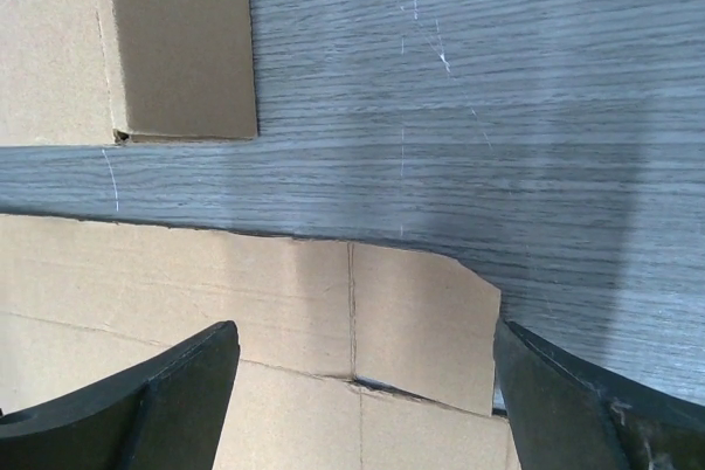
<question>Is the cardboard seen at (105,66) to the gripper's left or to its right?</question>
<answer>Left.</answer>
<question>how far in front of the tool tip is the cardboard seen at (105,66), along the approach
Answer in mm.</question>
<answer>40 mm.</answer>
